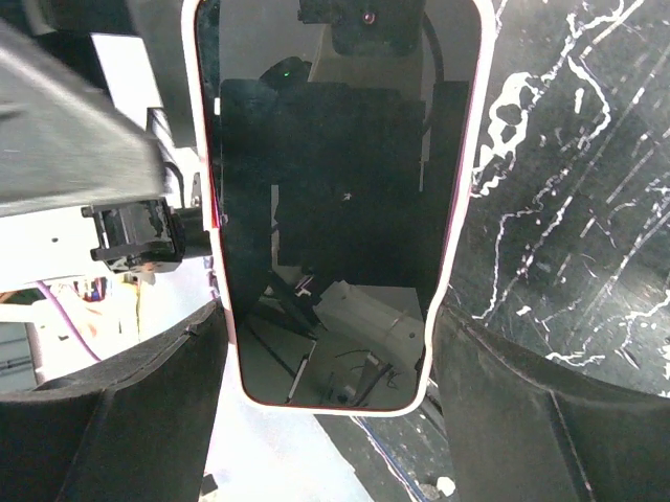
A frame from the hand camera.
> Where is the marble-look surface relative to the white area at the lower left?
The marble-look surface is to the right of the white area.
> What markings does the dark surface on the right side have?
White veins and speckles
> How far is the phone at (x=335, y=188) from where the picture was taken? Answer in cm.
Its depth is about 11.3 centimeters.
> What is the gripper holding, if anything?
A phone with a pale edge
